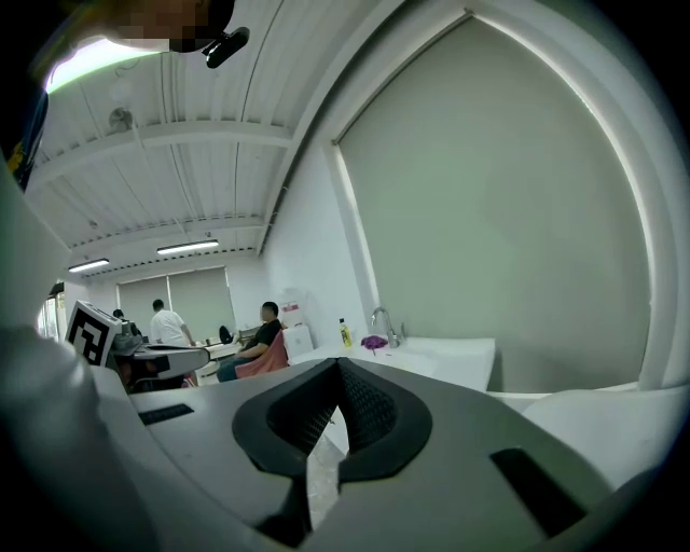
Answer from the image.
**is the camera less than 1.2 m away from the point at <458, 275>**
Yep.

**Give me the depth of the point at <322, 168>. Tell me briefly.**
Close to 1.30 m.

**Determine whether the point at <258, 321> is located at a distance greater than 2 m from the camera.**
Yep.

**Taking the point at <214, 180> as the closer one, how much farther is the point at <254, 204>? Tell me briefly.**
Around 0.84 m deeper.

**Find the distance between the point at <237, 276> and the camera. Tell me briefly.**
Approximately 4.05 m.

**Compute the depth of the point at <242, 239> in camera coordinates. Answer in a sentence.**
It's roughly 3.58 m from the lens.

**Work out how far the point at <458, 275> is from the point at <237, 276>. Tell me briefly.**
Somewhere around 4.83 m.

